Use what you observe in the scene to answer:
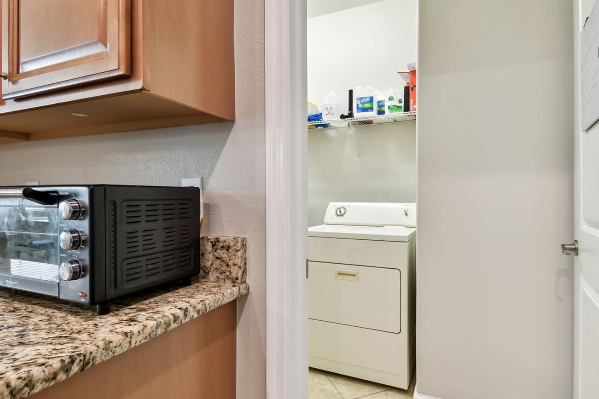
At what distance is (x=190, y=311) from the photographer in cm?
75

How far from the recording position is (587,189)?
111 cm

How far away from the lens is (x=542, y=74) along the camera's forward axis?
1.42 m

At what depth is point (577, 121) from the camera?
4.12ft

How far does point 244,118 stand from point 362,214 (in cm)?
155

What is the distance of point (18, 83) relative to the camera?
35.5 inches

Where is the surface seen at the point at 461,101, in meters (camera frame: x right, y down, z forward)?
(0.76, -0.46, 1.57)

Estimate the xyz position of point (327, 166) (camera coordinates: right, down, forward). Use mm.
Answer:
(225, -258, 2703)

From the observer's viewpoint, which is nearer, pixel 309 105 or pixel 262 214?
pixel 262 214

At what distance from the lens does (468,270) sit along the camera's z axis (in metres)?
1.57

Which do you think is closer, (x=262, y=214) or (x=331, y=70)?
(x=262, y=214)

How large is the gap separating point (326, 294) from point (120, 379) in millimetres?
1493

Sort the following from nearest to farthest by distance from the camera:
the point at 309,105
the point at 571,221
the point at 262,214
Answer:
the point at 262,214, the point at 571,221, the point at 309,105

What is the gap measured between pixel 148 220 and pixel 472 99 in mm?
1464

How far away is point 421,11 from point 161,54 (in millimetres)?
1390

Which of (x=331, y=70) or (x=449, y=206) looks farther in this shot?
(x=331, y=70)

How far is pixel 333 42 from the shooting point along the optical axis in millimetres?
2740

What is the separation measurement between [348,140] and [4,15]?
6.70 ft

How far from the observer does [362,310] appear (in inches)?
76.9

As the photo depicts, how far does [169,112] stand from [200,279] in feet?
1.51

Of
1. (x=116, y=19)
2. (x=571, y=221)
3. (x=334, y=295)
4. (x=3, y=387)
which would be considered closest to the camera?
(x=3, y=387)

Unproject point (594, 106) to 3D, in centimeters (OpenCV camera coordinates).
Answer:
(90, -28, 99)

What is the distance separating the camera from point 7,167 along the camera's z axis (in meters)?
1.50
